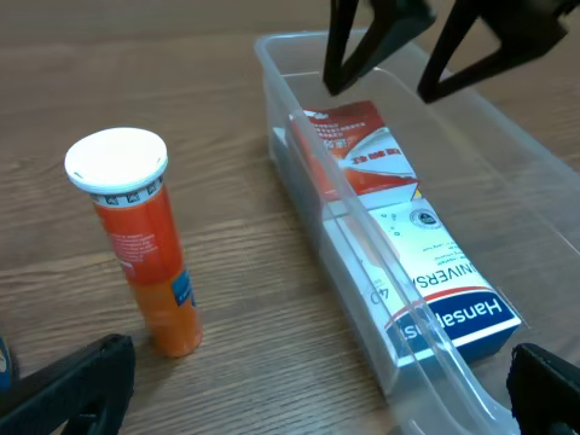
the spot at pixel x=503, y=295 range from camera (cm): 26.4
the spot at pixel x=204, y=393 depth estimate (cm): 21.8
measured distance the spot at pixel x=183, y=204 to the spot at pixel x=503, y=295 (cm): 25.0
